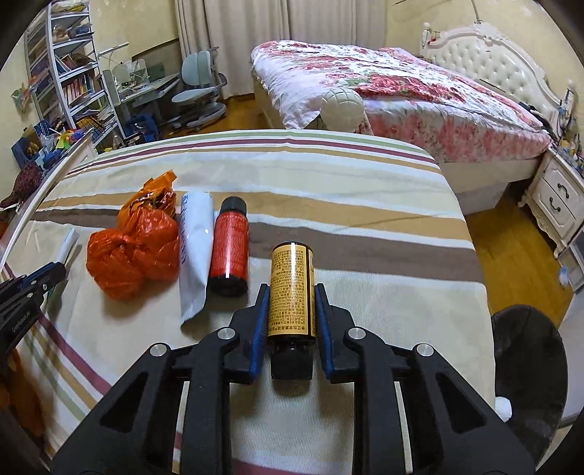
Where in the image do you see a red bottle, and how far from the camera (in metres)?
(229,249), 0.127 metres

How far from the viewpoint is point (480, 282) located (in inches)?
4.83

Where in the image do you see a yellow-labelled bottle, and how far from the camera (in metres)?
(291, 288), 0.105 metres

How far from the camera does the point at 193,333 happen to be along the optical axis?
4.57 inches

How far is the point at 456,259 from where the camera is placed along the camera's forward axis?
13.7cm

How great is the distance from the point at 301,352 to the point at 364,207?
12.4cm

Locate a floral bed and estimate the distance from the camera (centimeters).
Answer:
[383, 84], 46.6 centimeters

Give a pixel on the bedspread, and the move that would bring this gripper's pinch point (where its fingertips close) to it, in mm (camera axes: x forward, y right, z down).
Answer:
[365, 255], offset (16, 47, -23)

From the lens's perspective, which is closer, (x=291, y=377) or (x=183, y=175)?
(x=291, y=377)

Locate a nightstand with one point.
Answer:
[558,197]

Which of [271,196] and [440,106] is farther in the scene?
[440,106]

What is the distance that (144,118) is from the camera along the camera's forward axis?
4.711ft

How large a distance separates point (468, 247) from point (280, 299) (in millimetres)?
156

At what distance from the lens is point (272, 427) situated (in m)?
0.081

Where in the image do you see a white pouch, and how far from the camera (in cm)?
[193,249], 12.2 cm

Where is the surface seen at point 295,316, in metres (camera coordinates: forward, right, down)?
(0.096, 0.001, 0.036)

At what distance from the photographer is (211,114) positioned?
1.950 meters

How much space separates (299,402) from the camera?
0.091 meters

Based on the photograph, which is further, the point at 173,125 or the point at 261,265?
the point at 173,125

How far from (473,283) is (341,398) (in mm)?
122

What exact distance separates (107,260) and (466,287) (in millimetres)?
242

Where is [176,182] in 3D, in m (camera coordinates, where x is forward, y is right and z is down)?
(0.217, -0.126, -0.058)

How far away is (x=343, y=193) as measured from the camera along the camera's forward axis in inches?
7.35
